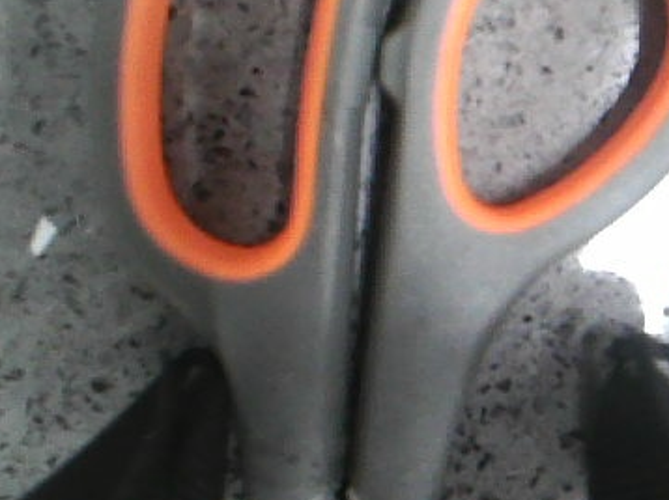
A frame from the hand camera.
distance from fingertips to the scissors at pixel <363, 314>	1.5 centimeters
